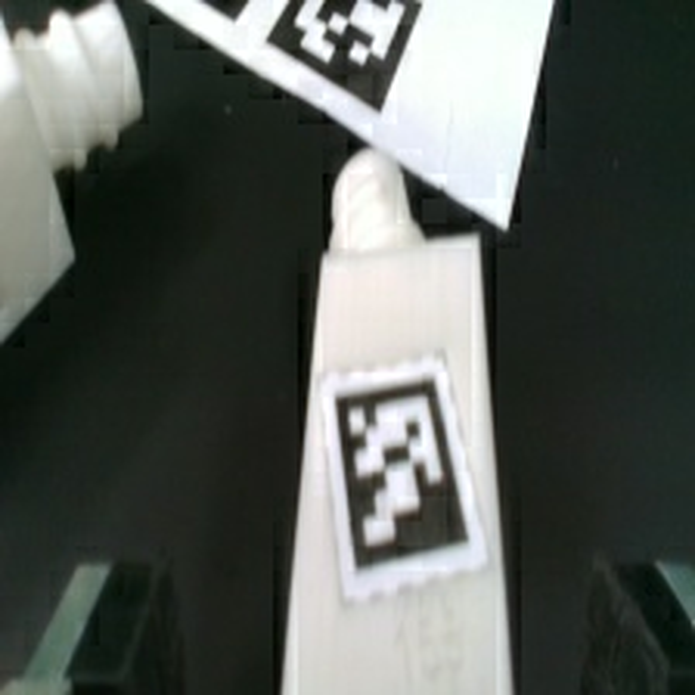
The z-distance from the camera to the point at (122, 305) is 14 cm.
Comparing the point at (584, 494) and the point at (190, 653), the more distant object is the point at (584, 494).
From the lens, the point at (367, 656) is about 7 cm away.
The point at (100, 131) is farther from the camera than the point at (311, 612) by 6 cm.
